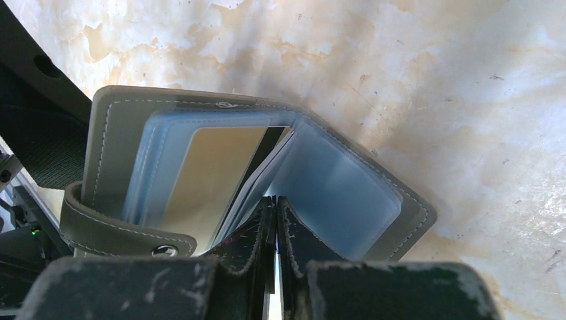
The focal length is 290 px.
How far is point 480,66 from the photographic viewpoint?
98 millimetres

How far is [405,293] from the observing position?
0.03m

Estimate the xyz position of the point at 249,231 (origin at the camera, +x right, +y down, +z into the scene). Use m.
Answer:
(-0.011, 0.023, 0.094)

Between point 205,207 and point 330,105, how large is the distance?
7.1 cm

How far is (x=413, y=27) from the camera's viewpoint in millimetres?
107

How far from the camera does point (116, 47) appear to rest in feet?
0.71

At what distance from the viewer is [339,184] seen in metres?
0.12

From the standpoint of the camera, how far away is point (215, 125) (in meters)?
0.10

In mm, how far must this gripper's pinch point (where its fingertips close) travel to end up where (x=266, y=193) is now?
6

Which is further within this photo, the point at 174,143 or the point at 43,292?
the point at 174,143

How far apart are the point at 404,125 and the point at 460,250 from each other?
54 millimetres

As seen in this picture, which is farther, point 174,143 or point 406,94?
point 406,94

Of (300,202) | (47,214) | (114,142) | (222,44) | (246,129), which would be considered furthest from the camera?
(47,214)

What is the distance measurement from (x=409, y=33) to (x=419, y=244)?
0.276 feet

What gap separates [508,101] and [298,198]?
0.294 feet

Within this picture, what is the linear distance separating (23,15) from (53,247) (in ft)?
0.88

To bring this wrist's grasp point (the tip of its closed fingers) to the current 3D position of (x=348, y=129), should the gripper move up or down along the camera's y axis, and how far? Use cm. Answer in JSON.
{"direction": "up", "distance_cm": 3.5}

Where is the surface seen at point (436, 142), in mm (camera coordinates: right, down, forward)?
(59, -8, 110)

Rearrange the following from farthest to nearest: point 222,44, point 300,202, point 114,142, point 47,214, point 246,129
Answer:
point 47,214, point 222,44, point 300,202, point 246,129, point 114,142

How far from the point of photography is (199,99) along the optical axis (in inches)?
3.71

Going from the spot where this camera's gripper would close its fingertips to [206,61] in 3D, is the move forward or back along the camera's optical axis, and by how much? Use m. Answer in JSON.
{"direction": "forward", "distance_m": 0.020}

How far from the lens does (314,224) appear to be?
0.442 feet

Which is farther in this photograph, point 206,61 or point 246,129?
point 206,61

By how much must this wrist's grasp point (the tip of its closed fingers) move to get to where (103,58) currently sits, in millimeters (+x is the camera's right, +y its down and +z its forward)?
(-141, -104, 82)

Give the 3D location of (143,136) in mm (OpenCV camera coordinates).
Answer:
(-43, -8, 88)

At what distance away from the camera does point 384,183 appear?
0.12 m

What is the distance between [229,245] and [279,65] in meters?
0.09
